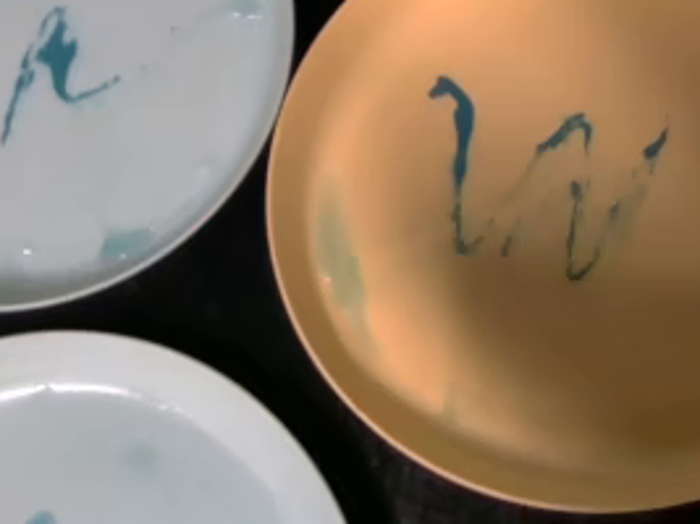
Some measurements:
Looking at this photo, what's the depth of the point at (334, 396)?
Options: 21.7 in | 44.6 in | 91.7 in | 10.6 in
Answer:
10.6 in
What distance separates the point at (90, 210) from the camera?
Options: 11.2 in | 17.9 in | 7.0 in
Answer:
11.2 in
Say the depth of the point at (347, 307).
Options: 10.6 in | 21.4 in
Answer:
10.6 in
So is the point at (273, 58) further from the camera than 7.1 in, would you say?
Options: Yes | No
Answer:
Yes
